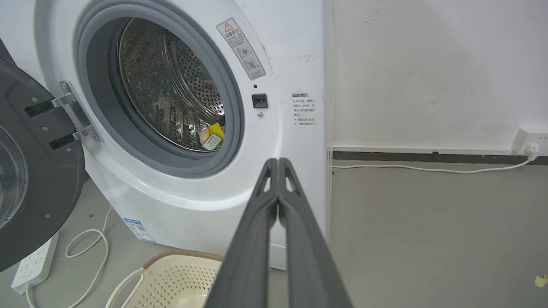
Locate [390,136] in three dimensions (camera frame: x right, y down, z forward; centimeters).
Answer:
(46.3, -6.1, 81.5)

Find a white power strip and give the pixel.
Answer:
(34, 263)

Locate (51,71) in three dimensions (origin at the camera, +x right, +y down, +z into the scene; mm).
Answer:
(-434, -159, 392)

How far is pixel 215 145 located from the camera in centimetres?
55.5

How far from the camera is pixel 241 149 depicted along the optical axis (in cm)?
37.7

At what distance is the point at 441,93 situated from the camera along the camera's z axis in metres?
0.687

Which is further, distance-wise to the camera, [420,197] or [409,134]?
[409,134]

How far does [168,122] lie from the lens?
560mm

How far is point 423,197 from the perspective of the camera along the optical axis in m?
0.694

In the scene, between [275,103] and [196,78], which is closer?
[275,103]

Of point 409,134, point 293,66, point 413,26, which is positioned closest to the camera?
point 293,66

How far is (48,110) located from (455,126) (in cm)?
114.0

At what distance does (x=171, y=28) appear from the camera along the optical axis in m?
0.285

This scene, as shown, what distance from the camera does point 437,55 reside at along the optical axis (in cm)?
63.6

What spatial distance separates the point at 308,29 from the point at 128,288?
0.783 metres

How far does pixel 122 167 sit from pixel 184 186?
0.176m

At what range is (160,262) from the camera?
0.493 metres

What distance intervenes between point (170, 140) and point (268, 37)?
408 mm
